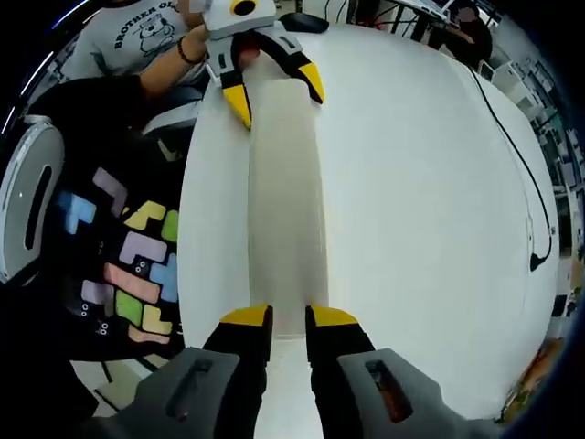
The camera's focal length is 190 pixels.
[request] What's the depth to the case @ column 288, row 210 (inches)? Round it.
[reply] 5 in
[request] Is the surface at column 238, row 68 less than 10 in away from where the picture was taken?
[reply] Yes
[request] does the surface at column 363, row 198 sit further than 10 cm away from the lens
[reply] Yes
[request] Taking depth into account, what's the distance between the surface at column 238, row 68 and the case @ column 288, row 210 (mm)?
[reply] 164 mm
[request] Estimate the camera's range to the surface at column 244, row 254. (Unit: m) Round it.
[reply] 0.16 m
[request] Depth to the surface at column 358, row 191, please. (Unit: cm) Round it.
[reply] 17 cm
